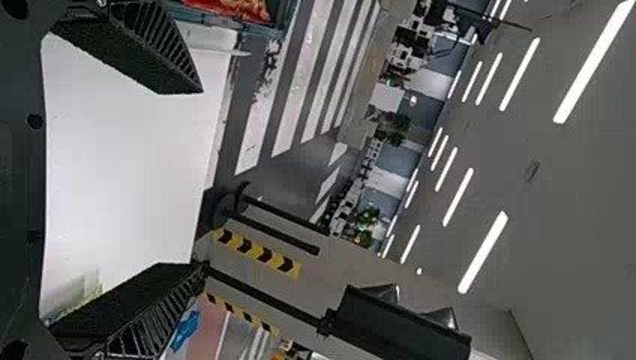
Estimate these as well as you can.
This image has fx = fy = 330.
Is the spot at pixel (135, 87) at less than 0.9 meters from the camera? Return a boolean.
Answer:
True
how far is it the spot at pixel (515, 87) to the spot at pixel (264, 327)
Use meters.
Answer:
5.50 meters.
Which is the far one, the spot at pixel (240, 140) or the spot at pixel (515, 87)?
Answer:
The spot at pixel (515, 87).
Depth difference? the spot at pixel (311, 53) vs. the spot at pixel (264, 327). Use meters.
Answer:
0.48 meters.
